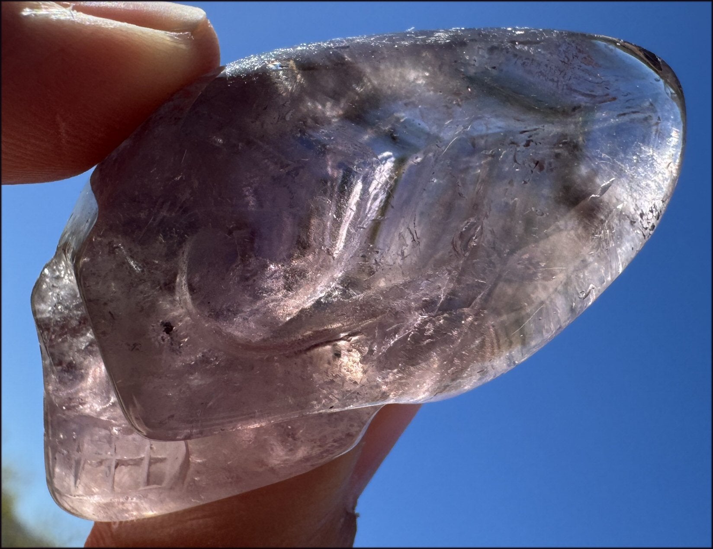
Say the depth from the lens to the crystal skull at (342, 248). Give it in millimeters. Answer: 77
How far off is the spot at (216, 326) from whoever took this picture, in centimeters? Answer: 7.8
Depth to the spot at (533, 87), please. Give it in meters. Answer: 0.080
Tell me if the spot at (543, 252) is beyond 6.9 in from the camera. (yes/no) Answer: no
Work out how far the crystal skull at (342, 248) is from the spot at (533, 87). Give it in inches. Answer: 0.8
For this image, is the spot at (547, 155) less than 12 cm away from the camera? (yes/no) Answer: yes
